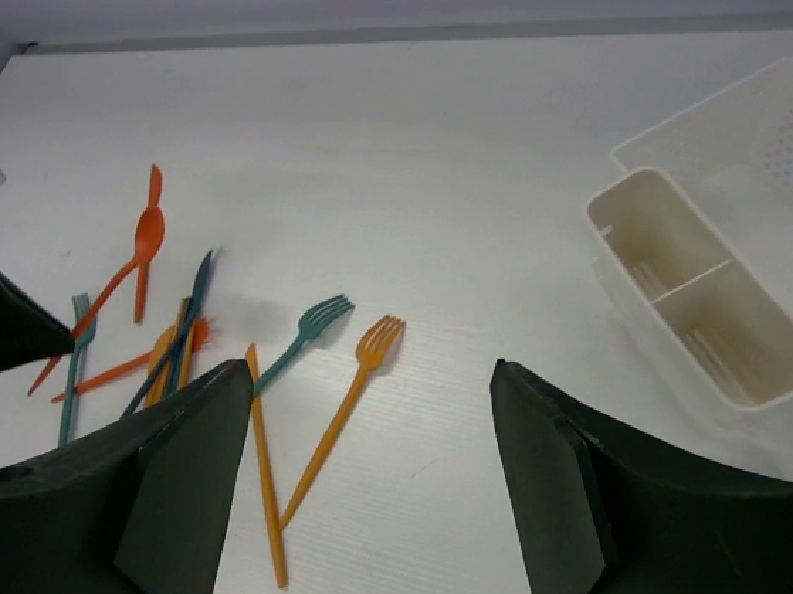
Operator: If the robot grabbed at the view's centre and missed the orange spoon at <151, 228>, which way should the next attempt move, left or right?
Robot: left
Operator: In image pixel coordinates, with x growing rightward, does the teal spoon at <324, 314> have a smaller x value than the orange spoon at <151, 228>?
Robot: no
